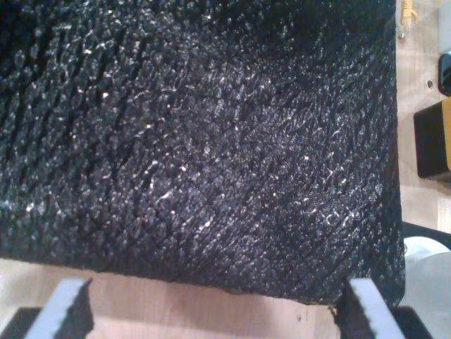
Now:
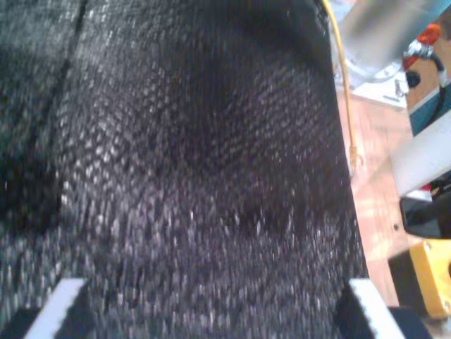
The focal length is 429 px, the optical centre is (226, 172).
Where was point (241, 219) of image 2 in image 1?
[269, 17]
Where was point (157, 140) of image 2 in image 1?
out of view
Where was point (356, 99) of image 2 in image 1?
out of view
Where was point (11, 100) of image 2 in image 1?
out of view
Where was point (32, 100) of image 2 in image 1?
out of view
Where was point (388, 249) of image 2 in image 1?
[417, 104]
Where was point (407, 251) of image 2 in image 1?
[439, 104]
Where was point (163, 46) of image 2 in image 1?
out of view
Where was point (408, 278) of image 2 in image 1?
[433, 132]
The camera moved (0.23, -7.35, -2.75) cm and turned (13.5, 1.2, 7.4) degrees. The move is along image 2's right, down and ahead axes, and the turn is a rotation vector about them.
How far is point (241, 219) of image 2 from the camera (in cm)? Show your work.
Same point in image 1: (269, 17)
Lens distortion: small
Corrected for the turn = (269, 17) rotated by (-13.5, -1.2, -7.4) degrees = (245, 121)
Parallax in y = 121 - 219 = -98 px
Pixels from centre = 121 - 172 = -51 px
Depth = (focal length * move down - pixels from centre * move ahead) / parallax = (429 * (-7.35) - (-51) * (-2.75)) / (-98) = (-3153.15 - 140.25) / (-98) = -3293.4 / (-98) = 33.6 cm
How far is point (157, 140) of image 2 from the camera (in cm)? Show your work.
Same point in image 1: out of view, so can't triangulate
Estimated depth ~ 35.2 cm
